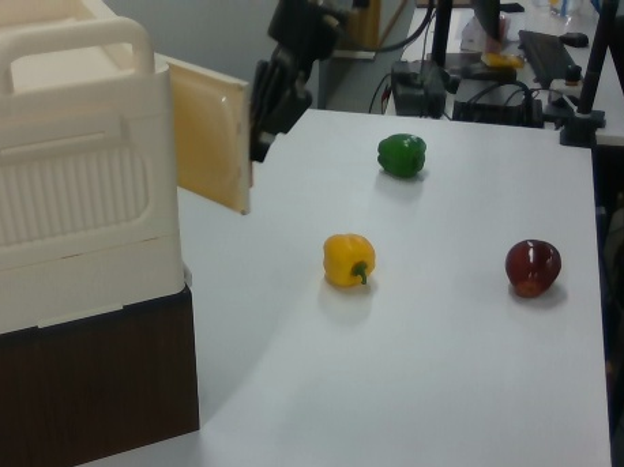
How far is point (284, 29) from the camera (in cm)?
86.8
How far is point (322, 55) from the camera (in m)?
0.879
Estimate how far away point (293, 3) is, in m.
0.857
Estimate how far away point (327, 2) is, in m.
0.853
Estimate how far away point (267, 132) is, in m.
0.925
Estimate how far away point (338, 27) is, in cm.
87.1
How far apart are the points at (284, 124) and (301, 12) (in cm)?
11.5
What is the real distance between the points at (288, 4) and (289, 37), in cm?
3.3
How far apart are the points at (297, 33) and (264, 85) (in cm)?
7.8
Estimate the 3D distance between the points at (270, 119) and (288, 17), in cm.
10.5
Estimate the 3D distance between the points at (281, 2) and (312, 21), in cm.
4.7
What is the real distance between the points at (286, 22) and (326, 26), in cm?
4.1
